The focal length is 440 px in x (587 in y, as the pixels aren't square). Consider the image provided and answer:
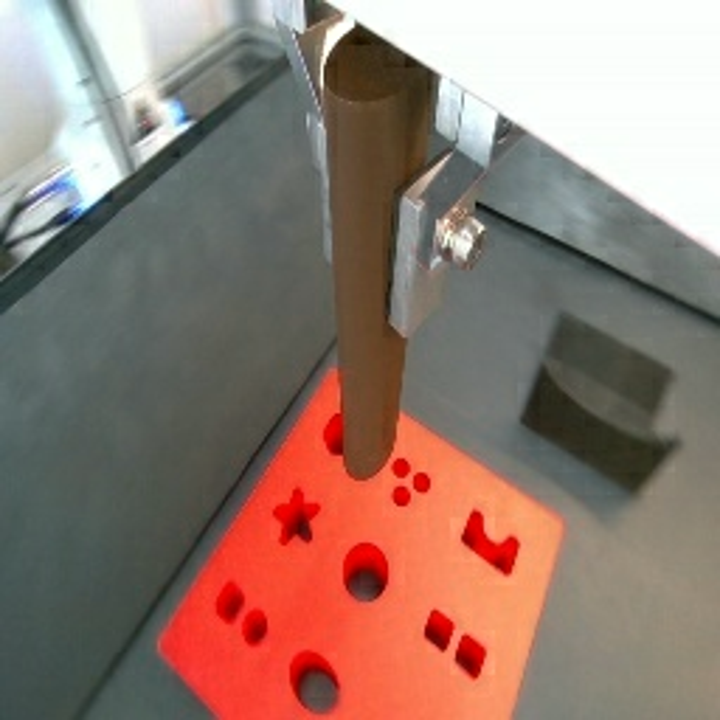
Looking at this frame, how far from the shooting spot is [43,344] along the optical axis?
339mm

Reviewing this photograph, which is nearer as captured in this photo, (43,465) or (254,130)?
(43,465)

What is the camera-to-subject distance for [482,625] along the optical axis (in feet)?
1.054

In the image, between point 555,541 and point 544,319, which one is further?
point 544,319

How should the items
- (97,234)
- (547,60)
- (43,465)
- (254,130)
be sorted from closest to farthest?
(547,60) < (43,465) < (97,234) < (254,130)

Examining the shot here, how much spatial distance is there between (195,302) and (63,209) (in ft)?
1.077

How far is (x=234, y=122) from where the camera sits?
0.446m

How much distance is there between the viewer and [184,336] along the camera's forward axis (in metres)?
0.404

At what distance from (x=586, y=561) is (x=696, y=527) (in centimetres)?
11.0

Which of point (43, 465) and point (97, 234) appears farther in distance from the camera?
point (97, 234)

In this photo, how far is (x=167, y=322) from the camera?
0.395 meters

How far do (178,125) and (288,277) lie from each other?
242 mm

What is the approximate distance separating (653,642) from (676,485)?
12.5cm

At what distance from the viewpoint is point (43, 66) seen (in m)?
0.721

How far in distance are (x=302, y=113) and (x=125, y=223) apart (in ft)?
0.717

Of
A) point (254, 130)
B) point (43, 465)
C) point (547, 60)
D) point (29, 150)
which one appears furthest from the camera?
point (29, 150)

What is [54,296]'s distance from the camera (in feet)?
1.134

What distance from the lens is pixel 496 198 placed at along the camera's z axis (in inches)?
23.99

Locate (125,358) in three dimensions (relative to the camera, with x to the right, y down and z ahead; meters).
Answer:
(-0.193, -0.003, 0.373)

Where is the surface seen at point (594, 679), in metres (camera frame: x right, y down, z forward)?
(0.193, 0.189, 0.347)

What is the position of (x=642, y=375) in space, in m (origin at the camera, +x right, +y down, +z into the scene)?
(0.303, 0.010, 0.455)

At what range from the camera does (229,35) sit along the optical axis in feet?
3.003

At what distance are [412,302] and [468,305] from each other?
0.424m
